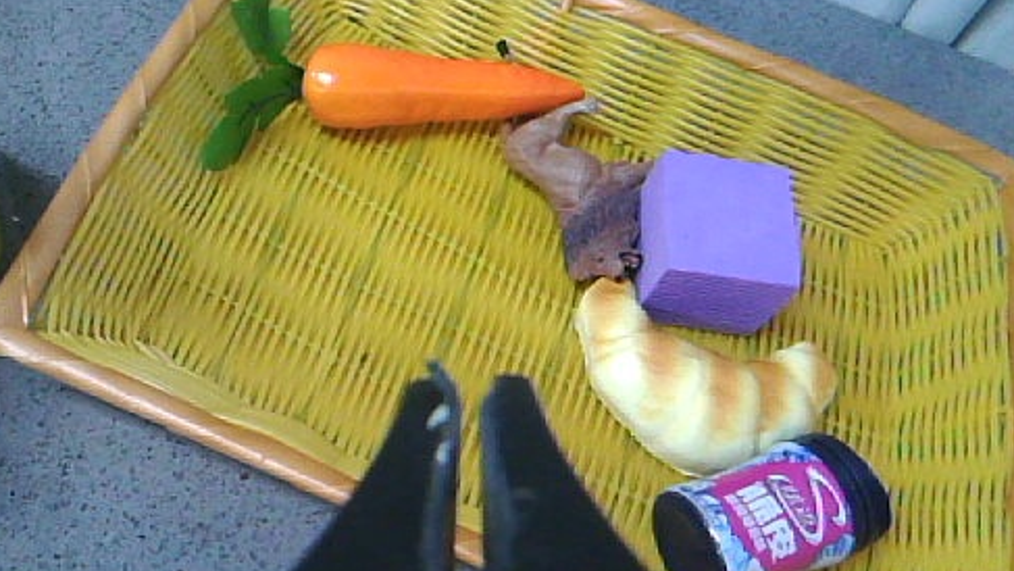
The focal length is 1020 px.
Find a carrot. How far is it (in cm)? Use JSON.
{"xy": [357, 86], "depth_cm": 47.4}
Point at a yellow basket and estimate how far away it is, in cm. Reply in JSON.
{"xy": [255, 305], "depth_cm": 43.9}
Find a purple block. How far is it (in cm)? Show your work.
Location: (721, 246)
Edges: (718, 327), (722, 159)
Size in the image = √((722 − 718)² + (327 − 159)²) = 168 px
Physical size ≈ 7.6 cm
Distance from the camera = focal length × physical size ÷ size in the image = 1020 × 7.6 ÷ 168 = 46.1 cm
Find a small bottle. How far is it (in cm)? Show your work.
Location: (781, 517)
Edges: (667, 563), (872, 472)
Size in the image = √((872 − 667)² + (563 − 472)²) = 224 px
Physical size ≈ 8.7 cm
Distance from the camera = focal length × physical size ÷ size in the image = 1020 × 8.7 ÷ 224 = 39.6 cm
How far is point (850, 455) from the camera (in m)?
0.402
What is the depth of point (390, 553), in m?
0.077
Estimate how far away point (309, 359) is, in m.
0.430
